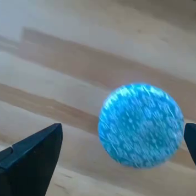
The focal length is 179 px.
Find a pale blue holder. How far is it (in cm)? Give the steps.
Pixel: (141, 125)
Opposite edges: (140, 83), (140, 167)
Size in pixels = 167 - 83 = 84 px
True size ≈ 6.3 cm
Distance from the camera = focal length × true size / size in pixels = 179 × 6.3 / 84 = 13.4 cm
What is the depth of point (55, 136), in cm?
9.4
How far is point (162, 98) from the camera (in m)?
0.123
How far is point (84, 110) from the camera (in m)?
0.168
